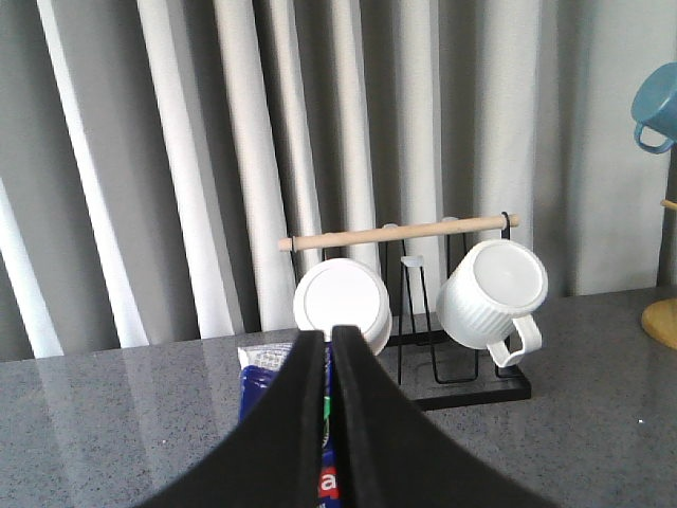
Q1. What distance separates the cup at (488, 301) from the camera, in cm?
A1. About 45 centimeters.

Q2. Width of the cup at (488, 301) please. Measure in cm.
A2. About 8 centimeters.

